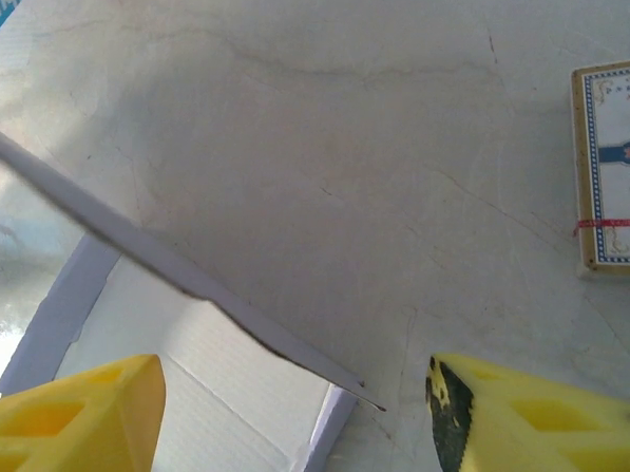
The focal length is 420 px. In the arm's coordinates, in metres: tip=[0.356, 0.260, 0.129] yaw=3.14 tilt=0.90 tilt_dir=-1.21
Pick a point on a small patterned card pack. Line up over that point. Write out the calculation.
Small patterned card pack: at (604, 167)
Spot straight below the gripper: (397, 374)
Gap right in the image: about 0.093 m
Gap up in the image: about 0.074 m
Image right, in the arm's axes = (cos(yaw), sin(yaw)) = (cos(3.14), sin(3.14)) = (-1.000, 0.002)
Image up, in the arm's axes = (-sin(yaw), cos(yaw)) = (-0.002, -1.000)
Move = gap right * image right + gap up * image up = 0.093 * (-1.000, 0.002) + 0.074 * (-0.002, -1.000) = (-0.093, -0.074) m
Goal = tip + move = (0.356, 0.260) + (-0.093, -0.074) = (0.263, 0.186) m
Distance to move = sqrt((-0.093)^2 + (-0.074)^2) = 0.119 m
Already lined up (within 0.02 m)? 0.119 >= 0.02, so no
